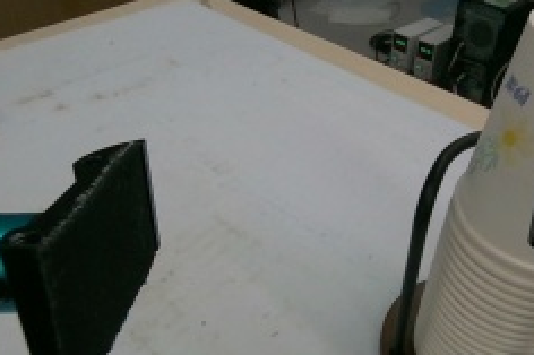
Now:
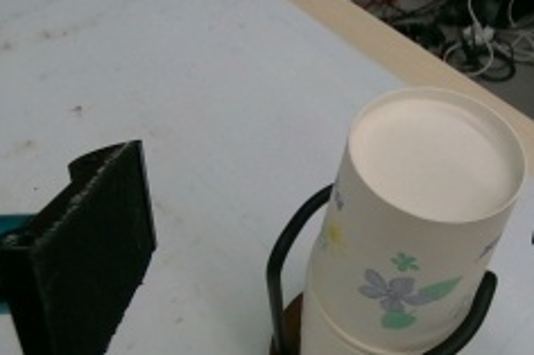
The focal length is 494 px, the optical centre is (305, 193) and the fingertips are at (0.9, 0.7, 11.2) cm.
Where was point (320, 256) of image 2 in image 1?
[480, 181]
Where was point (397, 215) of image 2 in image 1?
out of view
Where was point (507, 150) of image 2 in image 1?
out of view
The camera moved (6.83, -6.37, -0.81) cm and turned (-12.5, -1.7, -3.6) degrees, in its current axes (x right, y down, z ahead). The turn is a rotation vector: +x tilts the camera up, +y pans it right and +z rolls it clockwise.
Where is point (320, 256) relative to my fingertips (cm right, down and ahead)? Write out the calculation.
Match in image 1: (480, 181)
Lens distortion: small
Without the rotation = (480, 181) rotated by (12.5, 1.7, 3.6) degrees = (506, 82)
Parallax in x = 506 − 320 = 186 px
Pixels from centre = 506 − 305 = 201 px
Depth = (focal length × move right − pixels from centre × move ahead) ÷ parallax = (494 × 6.83 − 201 × (-0.81)) ÷ 186 = (3374.02 − (-162.81)) ÷ 186 = 3536.83 ÷ 186 = 19.0 cm
Right of the camera = (x − centre x) × depth ÷ focal length = (320 − 305) × 19.0 ÷ 494 = 0.6 cm
Down from the camera = (y − centre y) × depth ÷ focal length = (256 − 193) × 19.0 ÷ 494 = 2.4 cm
From the fingertips = (right, down, depth) − fingertips = (0.6, 2.4, 19.0) − (0.9, 0.7, 11.2) = (-0.3, 1.7, 7.8) cm
Would closing now pinch that exact spot? no
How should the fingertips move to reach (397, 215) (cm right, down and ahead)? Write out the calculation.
Match in image 1: out of view, so can't triangulate
Depth by eye ≈ 13.6 cm
Right of the camera = (x − centre x) × depth ÷ focal length = (397 − 305) × 13.6 ÷ 494 = 2.5 cm
Down from the camera = (y − centre y) × depth ÷ focal length = (215 − 193) × 13.6 ÷ 494 = 0.6 cm
From the fingertips = (right, down, depth) − fingertips = (2.5, 0.6, 13.6) − (0.9, 0.7, 11.2) = (1.6, -0.1, 2.4) cm
Would closing now pinch that exact spot? no
